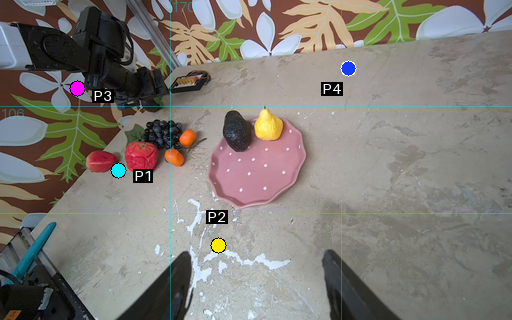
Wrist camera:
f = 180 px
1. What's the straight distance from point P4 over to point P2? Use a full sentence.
distance from point P4 to point P2 is roughly 0.460 metres
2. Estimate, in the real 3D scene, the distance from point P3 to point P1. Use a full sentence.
The direct distance between point P3 and point P1 works out to 0.302 metres.
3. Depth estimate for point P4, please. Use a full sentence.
Along the camera's viewing axis, point P4 is 0.432 metres out.
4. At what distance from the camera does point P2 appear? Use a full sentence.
The estimated depth of point P2 from the camera is 0.301 metres.
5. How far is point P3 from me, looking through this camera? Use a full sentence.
Point P3 appears at a camera distance of 0.570 metres.
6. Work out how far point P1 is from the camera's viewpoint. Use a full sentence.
The camera sees point P1 at a depth of 0.515 metres.
